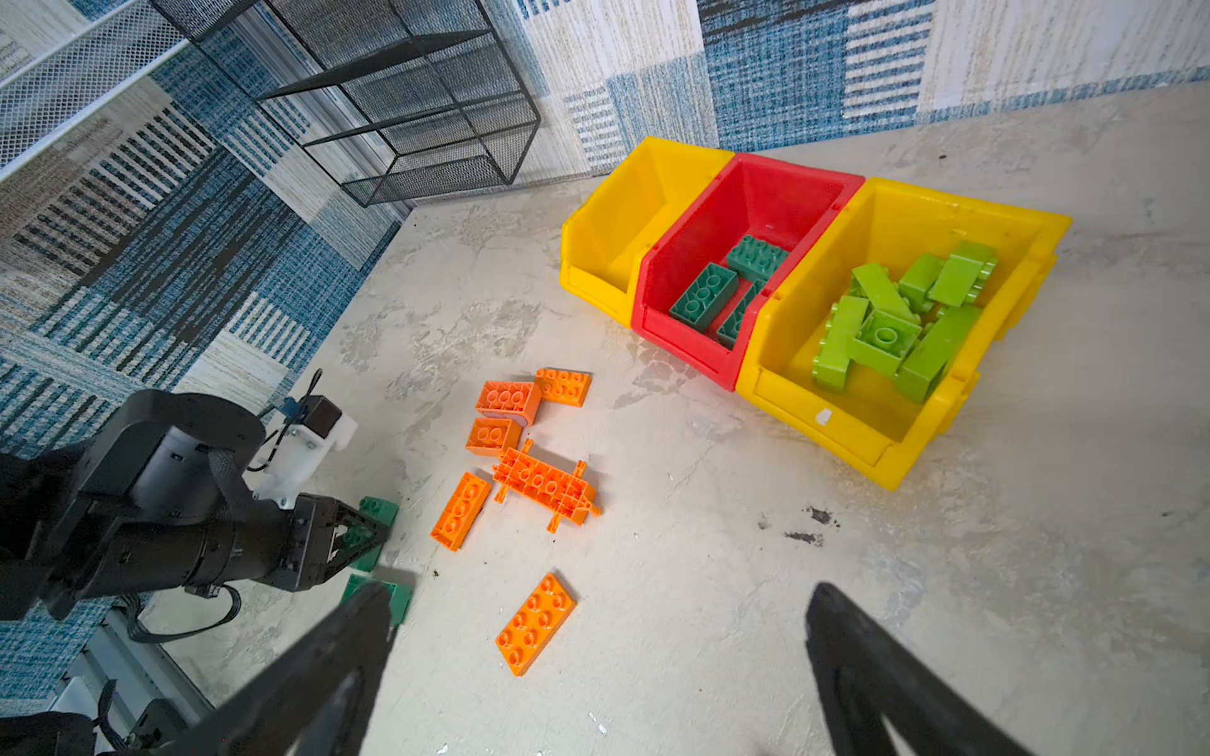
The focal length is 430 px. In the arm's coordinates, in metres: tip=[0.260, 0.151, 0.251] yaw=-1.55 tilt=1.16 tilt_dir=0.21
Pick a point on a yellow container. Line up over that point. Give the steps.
Yellow container: at (897, 222)
Going straight down, the gripper lands at: (741, 681)
Gap right in the image ≈ 0.181 m
Gap up in the image ≈ 0.264 m
Image right, in the arm's axes = (cos(yaw), sin(yaw)) = (cos(-1.55), sin(-1.55)) = (0.021, -1.000)
Image up, in the arm's axes = (-sin(yaw), cos(yaw)) = (1.000, 0.021)
Move = gap right × image right + gap up × image up = 0.181 × (0.021, -1.000) + 0.264 × (1.000, 0.021) = (0.268, -0.175) m
Target = tip + move = (0.260, 0.151) + (0.268, -0.175) = (0.528, -0.024) m
Distance to move = √(0.268² + (-0.175)²) = 0.320 m
Lined up already (within 0.02 m)? 0.320 ≥ 0.02, so no
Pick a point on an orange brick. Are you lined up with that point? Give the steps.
Orange brick: at (523, 639)
Going straight down, the gripper lands at: (741, 681)
Gap right in the image ≈ -0.153 m
Gap up in the image ≈ 0.028 m
Image right, in the arm's axes = (cos(yaw), sin(yaw)) = (cos(-1.55), sin(-1.55)) = (0.021, -1.000)
Image up, in the arm's axes = (-sin(yaw), cos(yaw)) = (1.000, 0.021)
Move = gap right × image right + gap up × image up = -0.153 × (0.021, -1.000) + 0.028 × (1.000, 0.021) = (0.025, 0.154) m
Target = tip + move = (0.260, 0.151) + (0.025, 0.154) = (0.285, 0.305) m
Distance to move = √(0.025² + 0.154²) = 0.156 m
Lined up (within 0.02 m)? 0.156 ≥ 0.02, so no
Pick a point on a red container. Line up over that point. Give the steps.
Red container: at (775, 200)
Going straight down, the gripper lands at: (741, 681)
Gap right in the image ≈ 0.110 m
Gap up in the image ≈ 0.344 m
Image right, in the arm's axes = (cos(yaw), sin(yaw)) = (cos(-1.55), sin(-1.55)) = (0.021, -1.000)
Image up, in the arm's axes = (-sin(yaw), cos(yaw)) = (1.000, 0.021)
Move = gap right × image right + gap up × image up = 0.110 × (0.021, -1.000) + 0.344 × (1.000, 0.021) = (0.346, -0.103) m
Target = tip + move = (0.260, 0.151) + (0.346, -0.103) = (0.606, 0.048) m
Distance to move = √(0.346² + (-0.103)²) = 0.361 m
Lined up already (within 0.02 m)? 0.361 ≥ 0.02, so no
